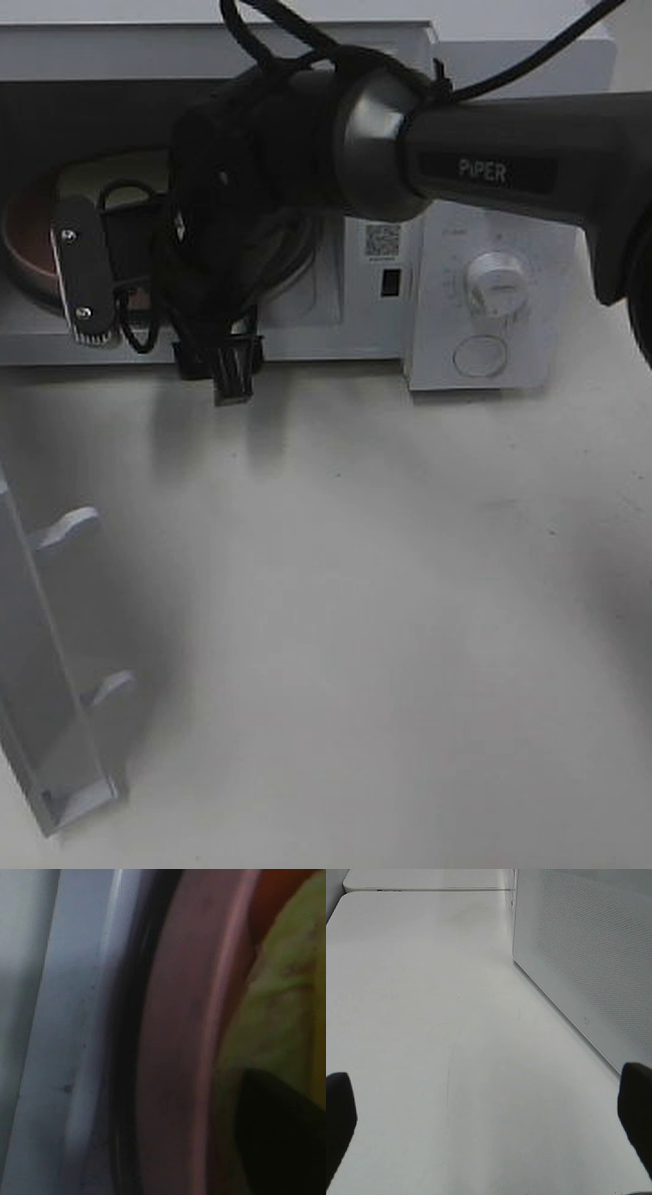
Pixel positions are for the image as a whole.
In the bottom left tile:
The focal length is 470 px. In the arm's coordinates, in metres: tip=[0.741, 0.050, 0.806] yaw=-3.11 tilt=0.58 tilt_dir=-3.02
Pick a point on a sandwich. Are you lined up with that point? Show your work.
Sandwich: at (312, 993)
Spot straight below the gripper: (14, 1034)
Gap right in the picture ≈ 0.048 m
Gap up in the picture ≈ 0.029 m
Picture right, in the arm's axes = (cos(yaw), sin(yaw)) = (cos(-3.11), sin(-3.11)) = (-1.000, -0.032)
Picture up, in the arm's axes = (-sin(yaw), cos(yaw)) = (0.032, -1.000)
Move = gap right × picture right + gap up × picture up = 0.048 × (-1.000, -0.032) + 0.029 × (0.032, -1.000) = (-0.047, -0.031) m
Target = tip + move = (0.741, 0.050) + (-0.047, -0.031) = (0.694, 0.019) m
Distance to move = √((-0.047)² + (-0.031)²) = 0.056 m
Lined up (within 0.02 m)? 0.056 ≥ 0.02, so no
